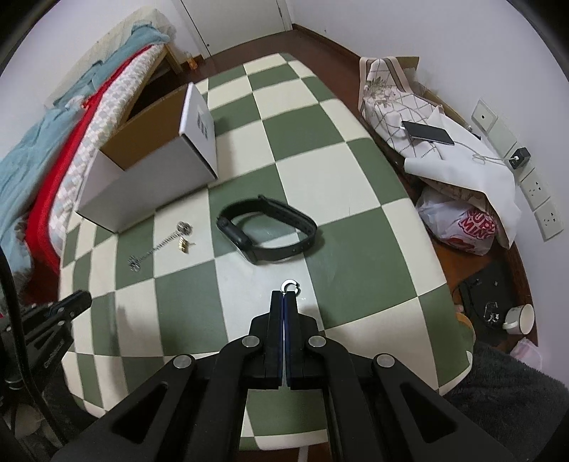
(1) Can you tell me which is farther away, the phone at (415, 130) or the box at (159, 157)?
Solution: My answer is the phone.
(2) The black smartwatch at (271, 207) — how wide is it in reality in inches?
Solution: That'd be about 2.4 inches.
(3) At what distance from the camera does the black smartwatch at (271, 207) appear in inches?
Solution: Looks like 6.8 inches.
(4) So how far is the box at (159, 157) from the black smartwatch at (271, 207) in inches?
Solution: 4.6 inches
